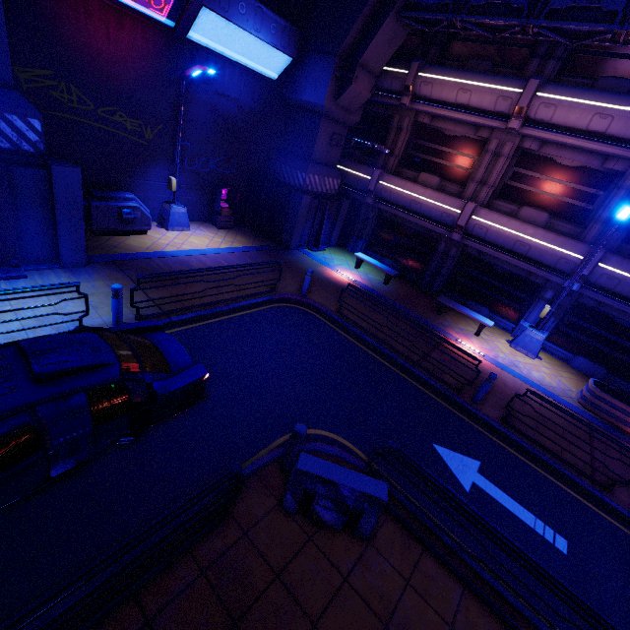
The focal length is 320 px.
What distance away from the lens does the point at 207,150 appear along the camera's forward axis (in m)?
14.3

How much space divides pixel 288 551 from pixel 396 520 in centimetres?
200

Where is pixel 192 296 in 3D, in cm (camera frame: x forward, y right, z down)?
(973, -378, -56)

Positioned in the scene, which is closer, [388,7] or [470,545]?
[470,545]

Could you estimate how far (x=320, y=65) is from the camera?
13.5 m

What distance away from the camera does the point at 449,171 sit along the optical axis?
15.4 meters

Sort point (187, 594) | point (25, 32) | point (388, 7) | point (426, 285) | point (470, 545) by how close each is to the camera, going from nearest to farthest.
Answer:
point (187, 594)
point (470, 545)
point (25, 32)
point (388, 7)
point (426, 285)

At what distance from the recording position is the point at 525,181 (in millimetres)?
13625

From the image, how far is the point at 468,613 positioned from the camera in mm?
4578

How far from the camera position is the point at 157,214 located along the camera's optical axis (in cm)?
1411

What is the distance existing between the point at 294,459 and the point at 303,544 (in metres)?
1.22

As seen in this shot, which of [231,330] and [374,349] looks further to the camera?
[374,349]

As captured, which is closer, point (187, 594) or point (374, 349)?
point (187, 594)

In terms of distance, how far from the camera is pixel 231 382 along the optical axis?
7.41 m

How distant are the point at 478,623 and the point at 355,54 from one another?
1748 cm

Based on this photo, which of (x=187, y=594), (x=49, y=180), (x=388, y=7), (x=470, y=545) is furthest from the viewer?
(x=388, y=7)

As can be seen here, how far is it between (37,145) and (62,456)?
7.94 m

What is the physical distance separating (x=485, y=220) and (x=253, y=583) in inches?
584

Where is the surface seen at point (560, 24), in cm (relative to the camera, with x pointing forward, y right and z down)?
(937, 730, -865)

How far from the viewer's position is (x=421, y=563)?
499cm

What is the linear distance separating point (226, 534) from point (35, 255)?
8.87 meters

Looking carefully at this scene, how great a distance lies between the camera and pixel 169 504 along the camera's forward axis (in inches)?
191

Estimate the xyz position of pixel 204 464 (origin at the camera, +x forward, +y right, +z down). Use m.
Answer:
(5.55, -1.95, 2.63)
